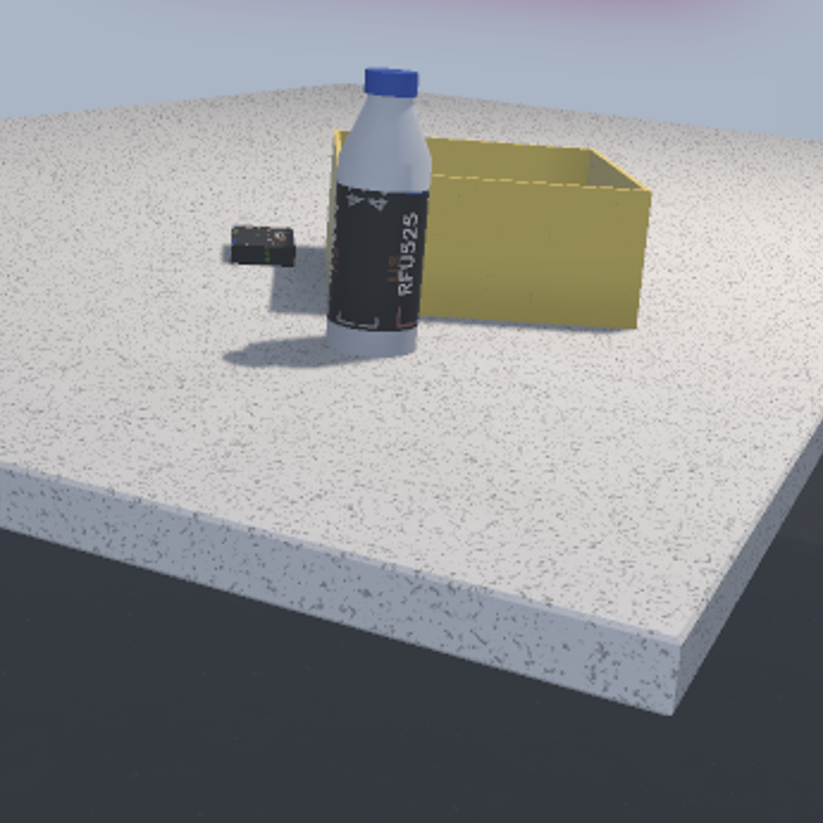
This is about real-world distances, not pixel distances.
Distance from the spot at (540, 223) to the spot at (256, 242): 22.4 centimetres
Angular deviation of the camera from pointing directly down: 72°
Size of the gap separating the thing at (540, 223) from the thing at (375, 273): 5.2 centimetres
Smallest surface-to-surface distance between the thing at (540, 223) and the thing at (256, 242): 2.3 centimetres
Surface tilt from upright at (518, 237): 0°
